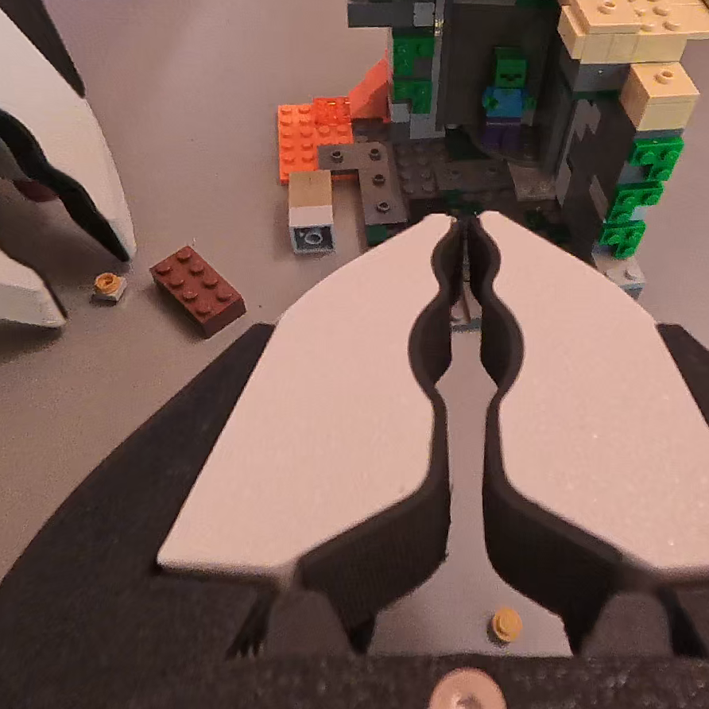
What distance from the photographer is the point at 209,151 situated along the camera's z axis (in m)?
0.28

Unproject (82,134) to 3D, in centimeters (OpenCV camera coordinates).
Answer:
(-8.6, -7.5, 21.8)

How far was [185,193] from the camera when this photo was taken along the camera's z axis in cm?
27.0

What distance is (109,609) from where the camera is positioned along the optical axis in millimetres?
69

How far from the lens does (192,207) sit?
26.6cm

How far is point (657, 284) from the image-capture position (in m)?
0.23

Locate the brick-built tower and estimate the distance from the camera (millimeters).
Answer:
[517, 29], 228 millimeters

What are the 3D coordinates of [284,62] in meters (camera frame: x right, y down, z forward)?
(-0.033, -0.150, 0.312)

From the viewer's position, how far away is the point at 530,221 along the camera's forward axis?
0.25m

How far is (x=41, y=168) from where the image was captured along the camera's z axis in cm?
21.6

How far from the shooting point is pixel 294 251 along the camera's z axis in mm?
249
